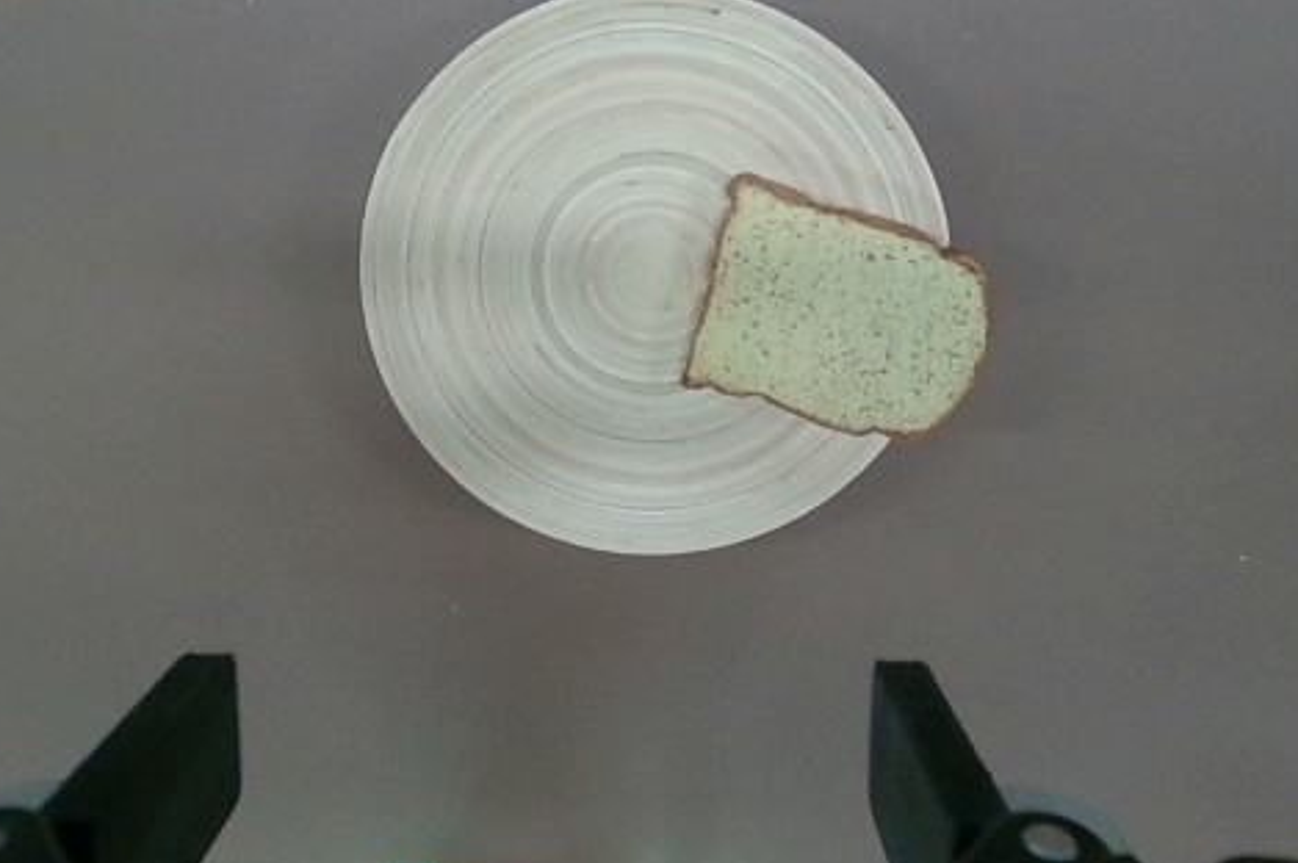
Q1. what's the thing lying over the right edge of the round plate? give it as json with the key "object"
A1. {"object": "slice of bread"}

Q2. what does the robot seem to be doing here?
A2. it seems to be either putting a slice of bread on a plate or getting ready to pick it up.

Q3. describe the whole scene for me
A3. a pale round plate with a ringed pattern sits on a plain greyish surface, seen from above. a slice of speckled bread with a brown crust lies on its right side, hanging a bit over the edge. two dark gripper fingers are open at the bottom of the view.

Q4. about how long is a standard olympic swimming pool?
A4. 50 metres

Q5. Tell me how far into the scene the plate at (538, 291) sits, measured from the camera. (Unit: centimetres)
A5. Roughly 57.6 cm.

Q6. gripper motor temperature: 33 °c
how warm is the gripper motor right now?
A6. 33 °c

